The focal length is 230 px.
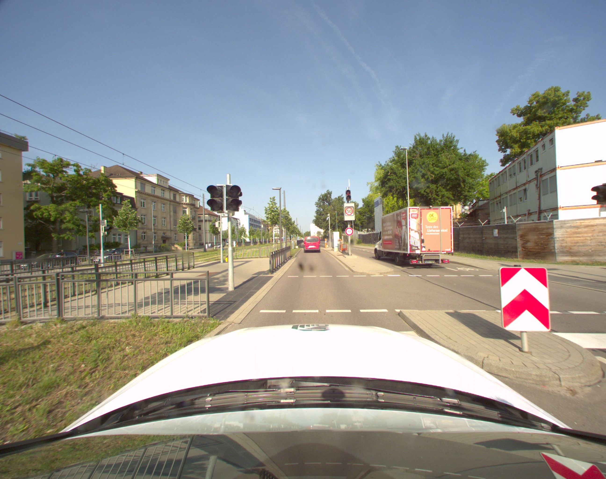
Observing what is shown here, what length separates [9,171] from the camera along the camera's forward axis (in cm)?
2733

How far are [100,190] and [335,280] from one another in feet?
134

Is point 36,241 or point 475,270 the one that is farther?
point 36,241

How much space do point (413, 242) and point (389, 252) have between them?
169 inches

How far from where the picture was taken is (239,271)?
10.7 metres

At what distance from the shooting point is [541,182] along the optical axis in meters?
18.1

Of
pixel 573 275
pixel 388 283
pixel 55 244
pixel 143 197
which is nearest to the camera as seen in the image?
pixel 388 283

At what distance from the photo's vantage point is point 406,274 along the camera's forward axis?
30.7 feet

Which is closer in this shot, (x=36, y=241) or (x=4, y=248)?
(x=4, y=248)

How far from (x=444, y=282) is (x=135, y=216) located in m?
25.8

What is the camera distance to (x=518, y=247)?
41.5 feet

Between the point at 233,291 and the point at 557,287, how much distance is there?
9.69 meters

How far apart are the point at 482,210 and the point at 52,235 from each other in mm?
74629

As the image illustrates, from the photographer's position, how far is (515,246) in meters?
12.8

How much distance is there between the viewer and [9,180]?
27.2 metres

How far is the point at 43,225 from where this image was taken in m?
33.2

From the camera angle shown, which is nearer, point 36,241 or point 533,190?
point 533,190

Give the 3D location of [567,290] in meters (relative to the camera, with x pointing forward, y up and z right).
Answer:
(6.42, -1.45, 7.35)

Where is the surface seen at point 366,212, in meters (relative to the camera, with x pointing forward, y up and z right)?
(78.78, 8.68, 20.51)

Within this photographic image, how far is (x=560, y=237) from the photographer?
11112mm

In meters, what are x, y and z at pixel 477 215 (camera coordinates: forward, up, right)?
(51.09, 5.00, 38.49)

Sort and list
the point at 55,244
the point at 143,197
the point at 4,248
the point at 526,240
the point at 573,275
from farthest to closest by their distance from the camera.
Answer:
the point at 143,197
the point at 55,244
the point at 4,248
the point at 526,240
the point at 573,275

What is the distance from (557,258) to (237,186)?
15.3m
